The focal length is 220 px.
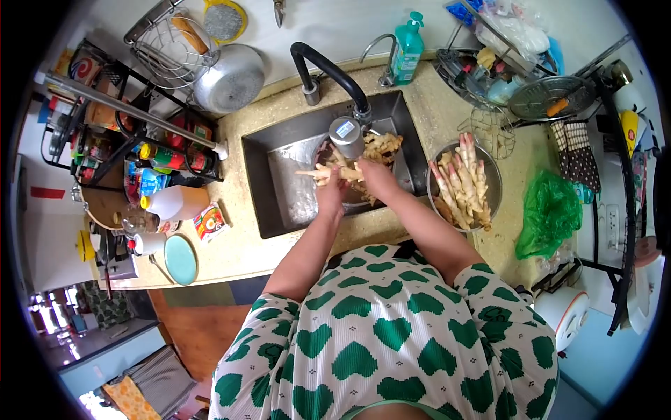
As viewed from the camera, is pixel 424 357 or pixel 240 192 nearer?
pixel 424 357

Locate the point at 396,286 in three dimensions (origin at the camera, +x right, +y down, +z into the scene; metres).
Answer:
(0.077, 0.121, 0.282)

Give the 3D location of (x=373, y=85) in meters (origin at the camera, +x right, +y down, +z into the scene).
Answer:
(0.104, -0.381, 0.641)

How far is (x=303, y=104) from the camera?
2.101 ft

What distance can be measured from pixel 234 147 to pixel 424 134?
0.615 meters

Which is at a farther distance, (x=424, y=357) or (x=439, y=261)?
(x=439, y=261)

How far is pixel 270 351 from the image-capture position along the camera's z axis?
210 mm

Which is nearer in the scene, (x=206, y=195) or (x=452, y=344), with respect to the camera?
(x=452, y=344)

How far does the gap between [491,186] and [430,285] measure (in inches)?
23.01

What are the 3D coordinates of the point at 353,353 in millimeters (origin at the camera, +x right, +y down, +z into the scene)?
(12, 163, 188)

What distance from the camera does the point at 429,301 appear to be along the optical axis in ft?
0.767

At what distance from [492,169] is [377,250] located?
0.557 metres

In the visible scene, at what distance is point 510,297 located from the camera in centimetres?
20.7

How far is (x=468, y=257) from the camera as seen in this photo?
1.094ft

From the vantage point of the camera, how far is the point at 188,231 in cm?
65.0

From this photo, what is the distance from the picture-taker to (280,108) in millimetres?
645

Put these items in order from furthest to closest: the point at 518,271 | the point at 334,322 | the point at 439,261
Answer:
the point at 518,271 > the point at 439,261 > the point at 334,322

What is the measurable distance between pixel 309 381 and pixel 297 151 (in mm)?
826

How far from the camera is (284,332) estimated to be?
0.255 meters

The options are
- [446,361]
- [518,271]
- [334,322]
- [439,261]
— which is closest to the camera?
[446,361]

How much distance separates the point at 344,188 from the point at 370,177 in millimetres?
89

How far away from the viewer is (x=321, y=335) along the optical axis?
0.695 feet

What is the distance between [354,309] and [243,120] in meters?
0.690
